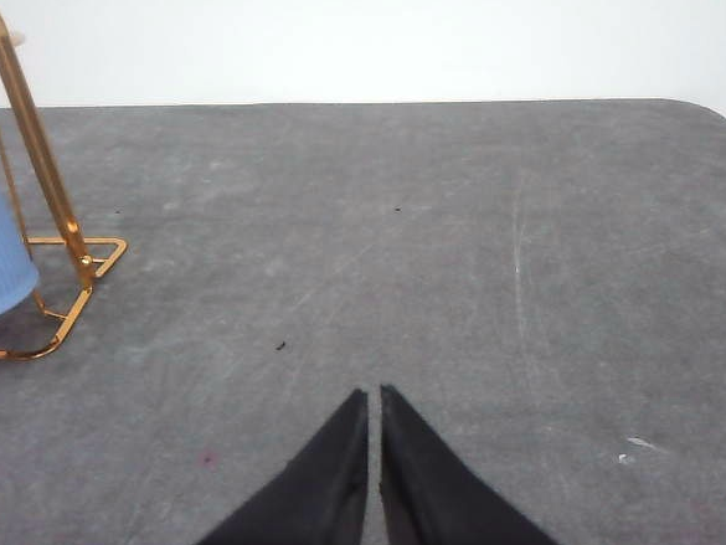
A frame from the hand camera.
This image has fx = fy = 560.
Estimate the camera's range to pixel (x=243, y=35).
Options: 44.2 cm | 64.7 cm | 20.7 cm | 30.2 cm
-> 64.7 cm
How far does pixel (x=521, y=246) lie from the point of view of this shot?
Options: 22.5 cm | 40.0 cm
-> 40.0 cm
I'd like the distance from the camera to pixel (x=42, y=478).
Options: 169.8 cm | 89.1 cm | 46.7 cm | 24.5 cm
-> 24.5 cm
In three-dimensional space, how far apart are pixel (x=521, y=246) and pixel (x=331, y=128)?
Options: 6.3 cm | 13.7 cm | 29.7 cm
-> 29.7 cm
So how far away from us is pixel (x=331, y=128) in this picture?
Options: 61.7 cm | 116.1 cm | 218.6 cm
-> 61.7 cm
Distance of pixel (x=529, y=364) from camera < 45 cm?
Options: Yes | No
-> Yes
